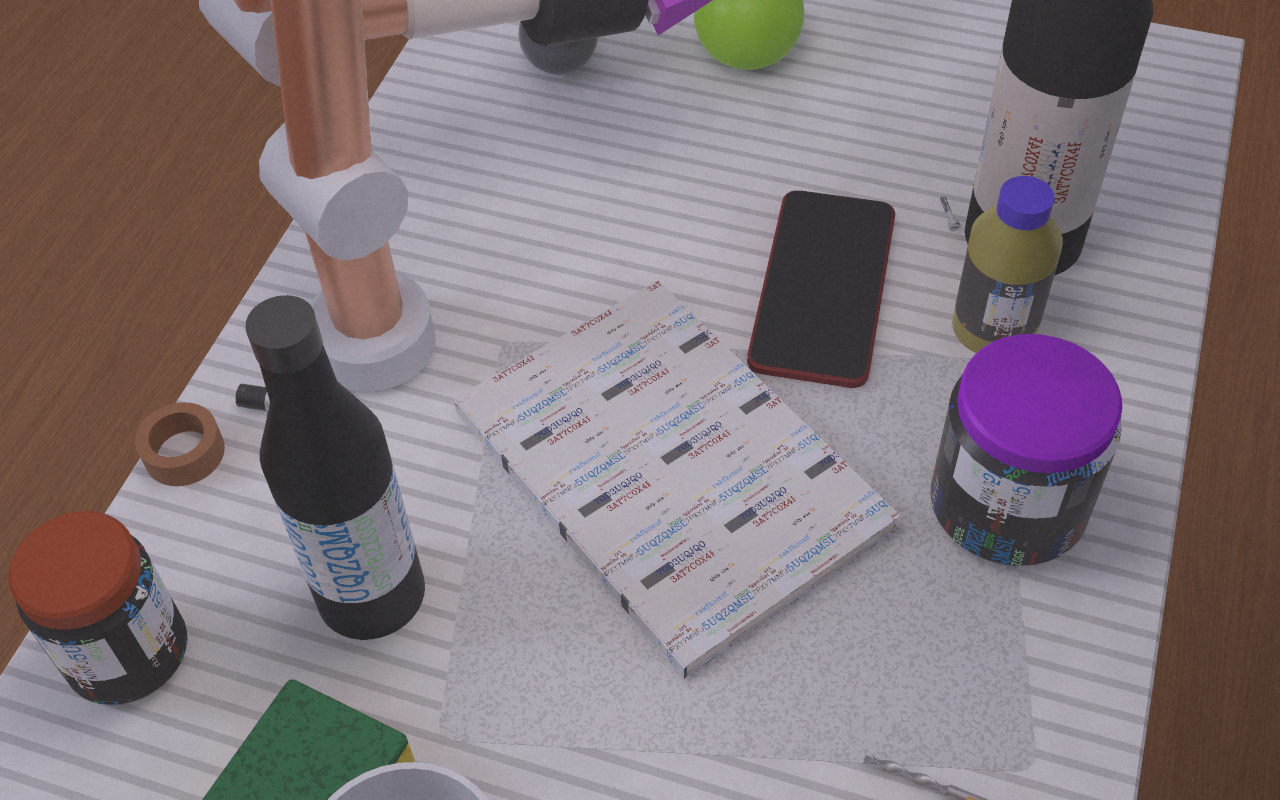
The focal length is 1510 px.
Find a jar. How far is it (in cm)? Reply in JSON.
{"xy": [98, 607], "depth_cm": 72.7}
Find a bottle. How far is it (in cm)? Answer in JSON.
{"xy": [1008, 265], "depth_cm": 85.9}
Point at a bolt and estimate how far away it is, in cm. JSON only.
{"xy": [952, 220], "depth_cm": 98.2}
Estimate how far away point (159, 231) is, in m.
1.957
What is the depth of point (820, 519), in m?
0.839
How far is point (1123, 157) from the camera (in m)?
1.023
